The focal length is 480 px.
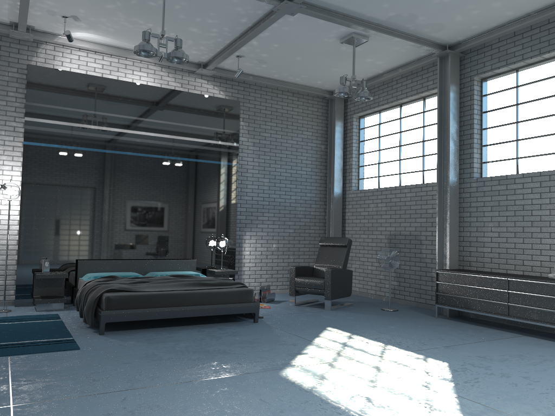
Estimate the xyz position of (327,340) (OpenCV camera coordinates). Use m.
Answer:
(0.54, 1.42, 5.16)

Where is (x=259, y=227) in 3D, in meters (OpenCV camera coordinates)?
(-0.34, 0.36, 8.92)

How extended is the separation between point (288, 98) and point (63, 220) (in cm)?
466

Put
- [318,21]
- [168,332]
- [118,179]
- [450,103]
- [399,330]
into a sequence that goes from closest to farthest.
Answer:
[168,332] < [399,330] < [318,21] < [450,103] < [118,179]

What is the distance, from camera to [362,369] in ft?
13.4

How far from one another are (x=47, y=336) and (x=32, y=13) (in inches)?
169

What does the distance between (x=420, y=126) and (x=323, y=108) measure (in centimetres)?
226

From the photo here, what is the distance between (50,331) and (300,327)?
281 cm

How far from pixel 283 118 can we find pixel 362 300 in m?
3.72

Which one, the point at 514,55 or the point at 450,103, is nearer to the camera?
the point at 514,55

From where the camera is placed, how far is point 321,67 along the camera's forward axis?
825 cm

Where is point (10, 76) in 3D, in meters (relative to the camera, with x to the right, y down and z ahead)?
(-3.89, -1.92, 6.98)

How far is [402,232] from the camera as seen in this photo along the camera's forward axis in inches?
322

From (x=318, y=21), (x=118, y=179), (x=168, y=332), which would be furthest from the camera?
(x=118, y=179)

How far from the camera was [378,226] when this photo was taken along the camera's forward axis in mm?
8711

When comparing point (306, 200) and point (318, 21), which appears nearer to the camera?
point (318, 21)

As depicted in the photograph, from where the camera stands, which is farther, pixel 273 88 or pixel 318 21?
pixel 273 88

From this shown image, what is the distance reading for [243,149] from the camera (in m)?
8.82

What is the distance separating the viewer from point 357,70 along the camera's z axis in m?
8.34

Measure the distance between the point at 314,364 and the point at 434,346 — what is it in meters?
1.53

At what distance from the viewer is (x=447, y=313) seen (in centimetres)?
690

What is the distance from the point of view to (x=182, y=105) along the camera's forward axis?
811cm

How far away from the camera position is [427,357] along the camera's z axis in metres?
4.55
